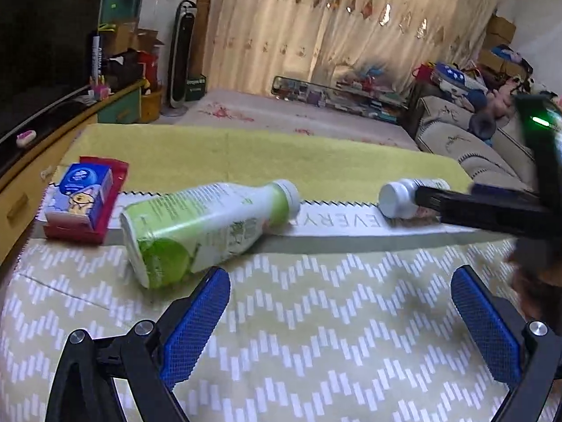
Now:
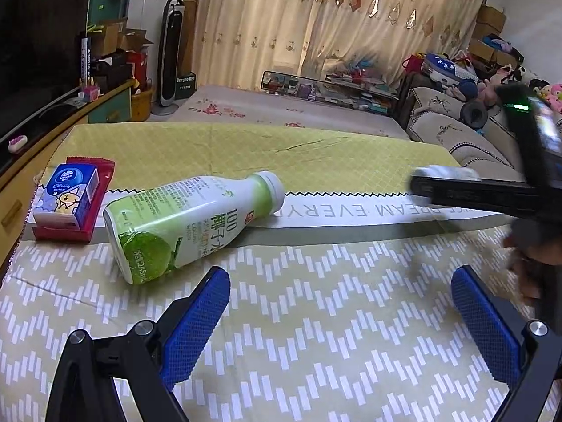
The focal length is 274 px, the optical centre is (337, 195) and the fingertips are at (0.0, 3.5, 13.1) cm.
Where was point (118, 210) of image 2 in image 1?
[136, 214]
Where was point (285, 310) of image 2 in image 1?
[300, 317]
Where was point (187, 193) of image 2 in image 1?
[206, 200]
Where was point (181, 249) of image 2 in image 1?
[199, 255]
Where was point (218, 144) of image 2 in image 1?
[235, 151]
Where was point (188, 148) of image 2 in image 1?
[205, 153]
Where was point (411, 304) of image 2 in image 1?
[422, 314]
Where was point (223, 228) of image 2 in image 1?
[241, 236]
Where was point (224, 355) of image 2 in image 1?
[239, 360]
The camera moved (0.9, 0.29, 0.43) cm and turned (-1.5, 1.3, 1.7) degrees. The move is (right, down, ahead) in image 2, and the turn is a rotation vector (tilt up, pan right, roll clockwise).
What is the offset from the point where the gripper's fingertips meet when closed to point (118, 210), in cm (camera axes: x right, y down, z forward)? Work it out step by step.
Same point in image 1: (136, 214)
Lens distortion: too large to triangulate
Depth ≈ 13.2 cm
Right of the camera ≈ -13.8 cm
Down from the camera ≈ 0.9 cm
Offset = (right, down, depth) − fingertips = (-13.8, 0.9, 13.2) − (0.0, 3.5, 13.1) = (-13.8, -2.6, 0.1) cm
Between the fingers? no
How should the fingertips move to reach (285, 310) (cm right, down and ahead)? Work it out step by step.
Same point in image 1: (300, 317)
Lens distortion: too large to triangulate
Depth ≈ 18.1 cm
Right of the camera ≈ -3.7 cm
Down from the camera ≈ 8.1 cm
Offset = (right, down, depth) − fingertips = (-3.7, 8.1, 18.1) − (0.0, 3.5, 13.1) = (-3.7, 4.6, 5.0) cm
Between the fingers? no
